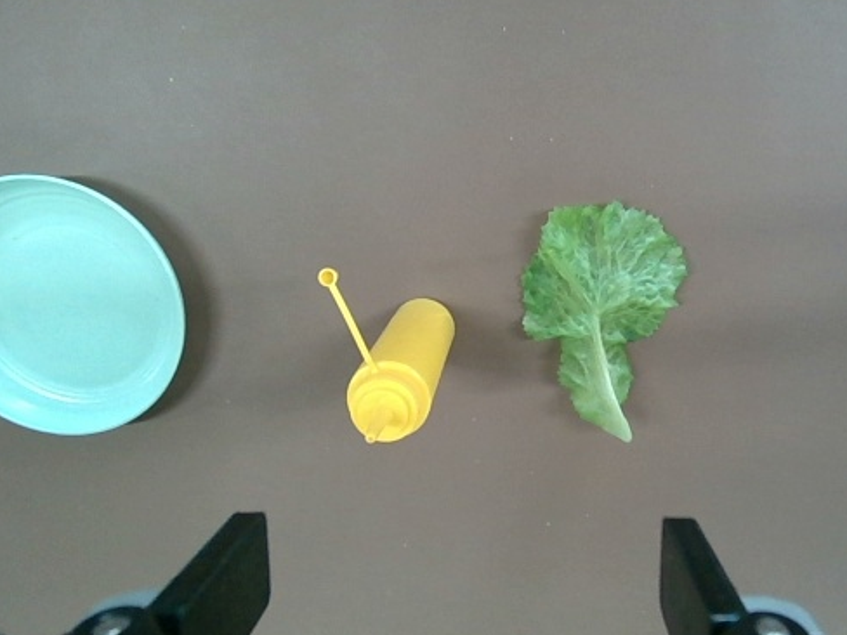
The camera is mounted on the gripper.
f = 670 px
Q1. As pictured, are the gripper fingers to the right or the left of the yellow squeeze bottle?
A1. right

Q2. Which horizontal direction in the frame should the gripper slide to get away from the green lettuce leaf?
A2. left

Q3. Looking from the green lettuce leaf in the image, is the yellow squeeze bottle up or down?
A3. down

